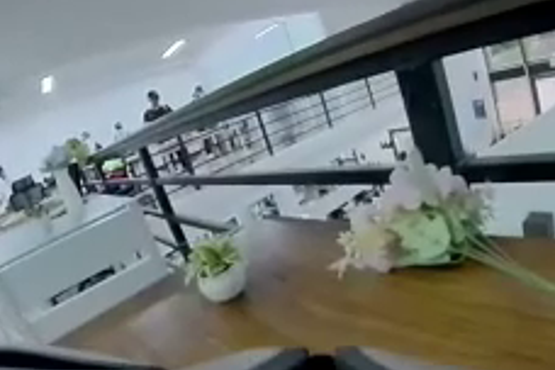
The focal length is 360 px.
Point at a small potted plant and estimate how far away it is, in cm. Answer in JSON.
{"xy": [217, 268], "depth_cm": 44.4}
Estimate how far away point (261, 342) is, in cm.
35.2
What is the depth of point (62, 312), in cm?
63.6
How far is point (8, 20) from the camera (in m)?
2.836
